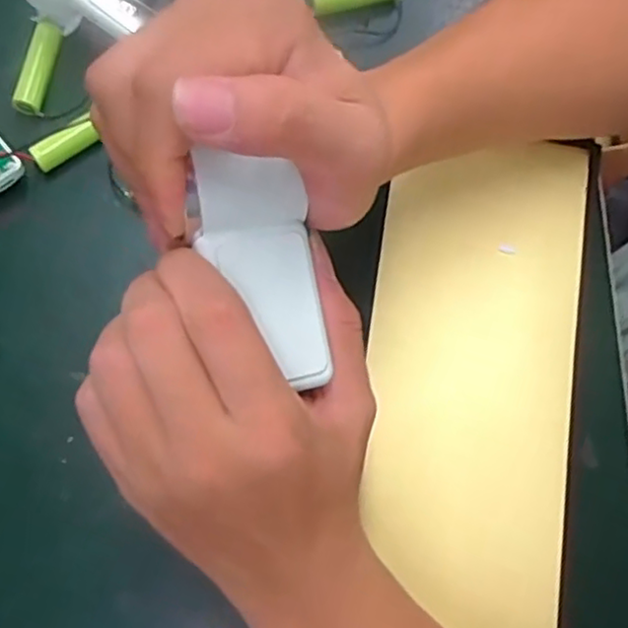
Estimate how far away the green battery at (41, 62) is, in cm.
35.4
